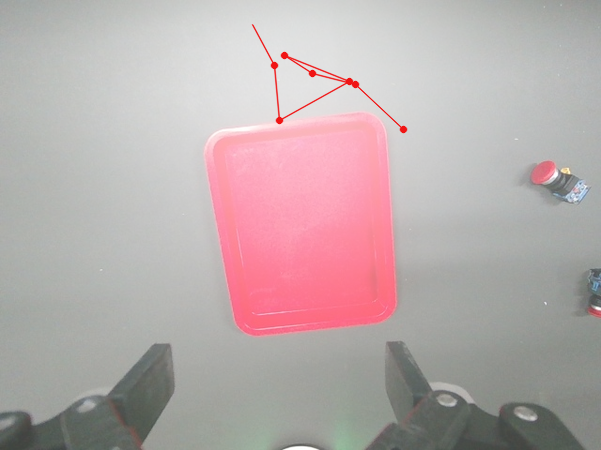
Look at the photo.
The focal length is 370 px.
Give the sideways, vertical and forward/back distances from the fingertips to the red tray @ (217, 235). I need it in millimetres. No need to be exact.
left 121 mm, up 17 mm, forward 398 mm
